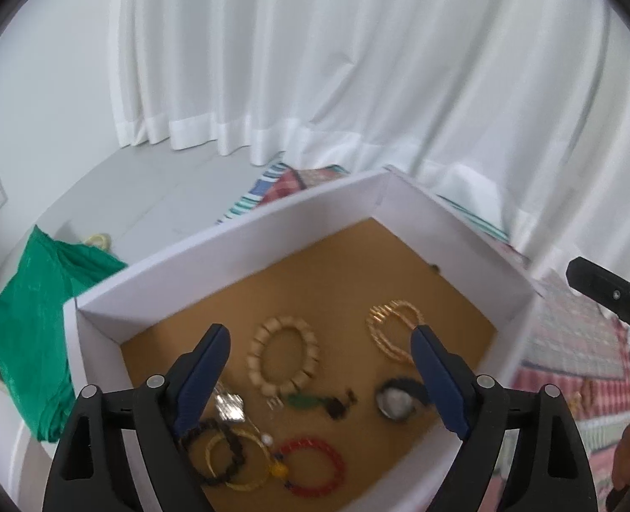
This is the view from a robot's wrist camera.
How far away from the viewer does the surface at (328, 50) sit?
361 millimeters.
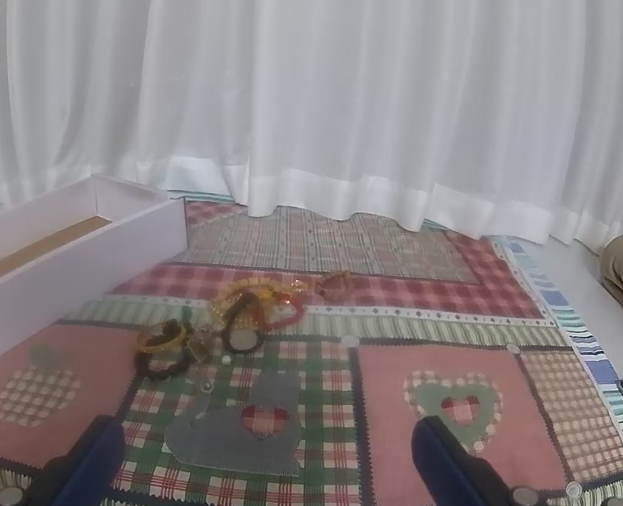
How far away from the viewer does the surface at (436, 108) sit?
681 millimeters.
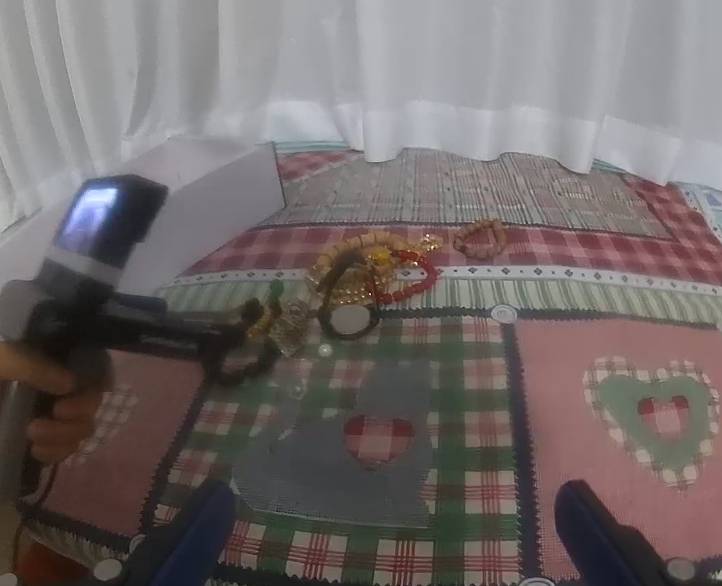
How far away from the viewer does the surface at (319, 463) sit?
253 millimeters.
